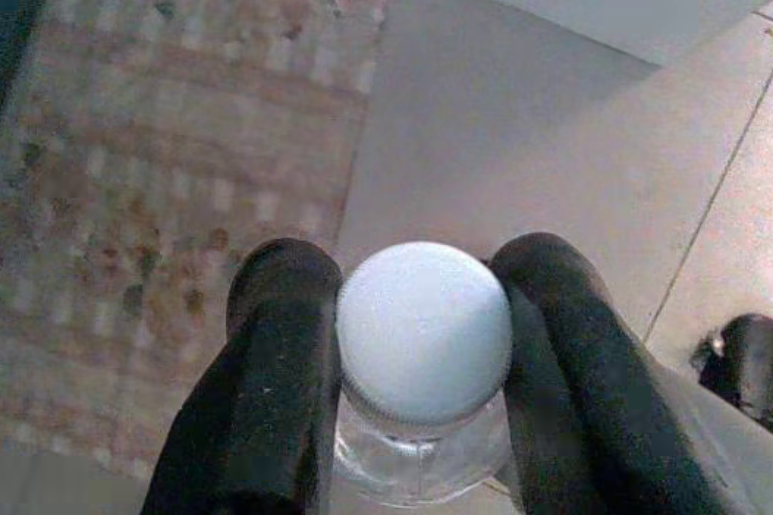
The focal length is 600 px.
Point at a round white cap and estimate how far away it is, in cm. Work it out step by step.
Location: (424, 330)
Opposite edges: (423, 242), (423, 423)
Size in the image = 423 − 242 = 181 px
Physical size ≈ 2.6 cm
Distance = focal length × physical size ÷ size in the image = 600 × 2.6 ÷ 181 = 8.6 cm
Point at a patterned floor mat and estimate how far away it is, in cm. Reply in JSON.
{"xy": [166, 170], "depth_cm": 69.5}
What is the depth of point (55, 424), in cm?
73.3
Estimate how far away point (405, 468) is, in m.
0.10
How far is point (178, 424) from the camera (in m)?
0.07
